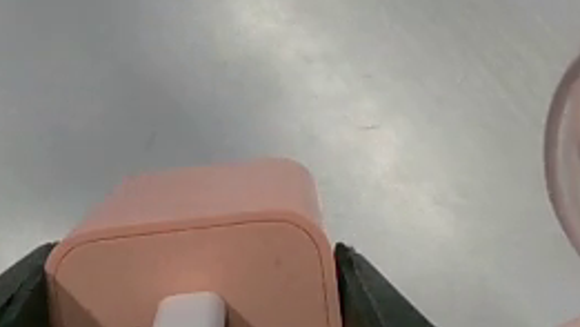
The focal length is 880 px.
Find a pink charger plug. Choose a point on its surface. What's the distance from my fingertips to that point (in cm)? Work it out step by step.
Where the fingertips would meet: pixel (198, 271), depth ≈ 14.9 cm
Pink charger plug: pixel (234, 232), depth ≈ 12.4 cm
Ahead = object depth − fingertip depth = 12.4 − 14.9 = -2.5 cm
Right of the fingertips ≈ 0.6 cm
Down from the fingertips ≈ -0.9 cm
Straight-line distance = √(ahead² + right² + down²) = √((-2.5)² + 0.6² + (-0.9)²) = 2.7 cm
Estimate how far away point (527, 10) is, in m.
0.31
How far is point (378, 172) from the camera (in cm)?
30.6
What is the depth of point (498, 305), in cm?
28.5
